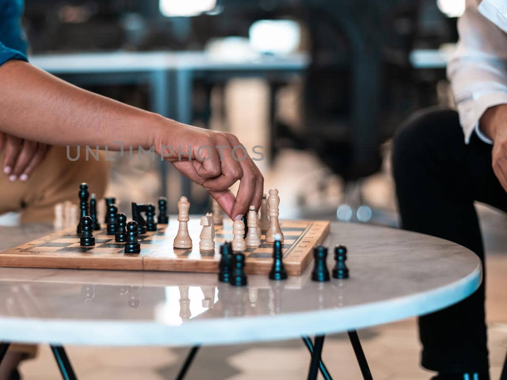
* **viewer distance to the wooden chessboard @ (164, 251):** 1.49 metres.
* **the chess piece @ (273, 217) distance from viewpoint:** 1.59 metres.
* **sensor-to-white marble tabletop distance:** 1.31 metres.
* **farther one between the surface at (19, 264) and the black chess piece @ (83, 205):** The black chess piece @ (83, 205).
